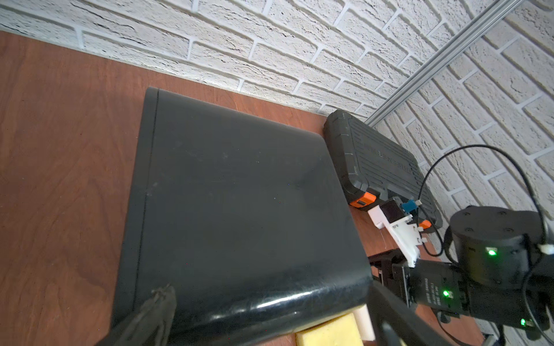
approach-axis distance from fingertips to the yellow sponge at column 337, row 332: 108 millimeters
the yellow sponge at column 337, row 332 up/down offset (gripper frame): down 253 millimeters
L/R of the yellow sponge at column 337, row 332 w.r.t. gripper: right
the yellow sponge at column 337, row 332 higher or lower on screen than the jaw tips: lower
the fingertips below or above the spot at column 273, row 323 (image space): above
